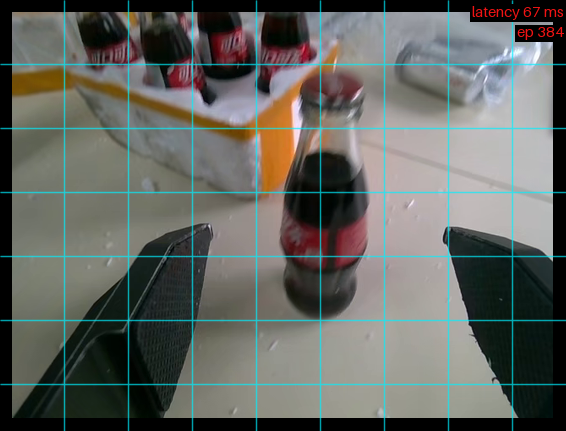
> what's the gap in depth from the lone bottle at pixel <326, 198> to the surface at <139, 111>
The gap is 0.138m.
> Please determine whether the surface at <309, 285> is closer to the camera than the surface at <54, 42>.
yes
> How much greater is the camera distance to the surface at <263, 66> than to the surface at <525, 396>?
About 0.259m further away.
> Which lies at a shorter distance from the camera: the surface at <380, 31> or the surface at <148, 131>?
The surface at <148, 131>, I think.
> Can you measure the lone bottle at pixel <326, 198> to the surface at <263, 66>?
It comes to 0.213m.
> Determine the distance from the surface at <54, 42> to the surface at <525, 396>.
It's about 0.618m.
